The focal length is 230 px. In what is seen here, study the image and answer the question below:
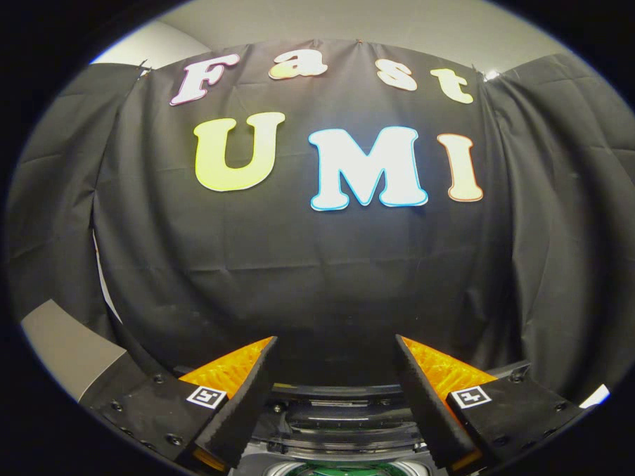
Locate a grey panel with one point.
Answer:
[72, 346]

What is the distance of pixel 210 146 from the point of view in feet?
2.229

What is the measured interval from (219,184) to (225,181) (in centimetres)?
2.5

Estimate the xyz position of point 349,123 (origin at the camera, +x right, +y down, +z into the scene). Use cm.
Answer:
(9.5, -43.3, 66.2)

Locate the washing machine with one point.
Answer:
(343, 424)

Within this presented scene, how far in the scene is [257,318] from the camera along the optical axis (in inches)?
27.72

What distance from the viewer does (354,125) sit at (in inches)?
25.98

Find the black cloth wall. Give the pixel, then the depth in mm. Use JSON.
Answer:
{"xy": [336, 283], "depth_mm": 684}

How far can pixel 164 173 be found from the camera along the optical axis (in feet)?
2.163

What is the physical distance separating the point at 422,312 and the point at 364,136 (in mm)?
700

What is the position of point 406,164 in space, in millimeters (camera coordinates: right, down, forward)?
(272, -267, 648)

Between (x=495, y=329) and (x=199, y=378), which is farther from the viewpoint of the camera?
(x=495, y=329)

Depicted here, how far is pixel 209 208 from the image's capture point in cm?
69.0

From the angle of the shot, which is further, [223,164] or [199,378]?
[223,164]

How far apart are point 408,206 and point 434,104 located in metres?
0.497

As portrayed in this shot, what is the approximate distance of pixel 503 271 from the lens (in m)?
0.600

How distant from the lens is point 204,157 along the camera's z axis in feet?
2.233

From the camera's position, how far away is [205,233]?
2.272 feet

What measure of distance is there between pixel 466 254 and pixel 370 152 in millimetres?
512
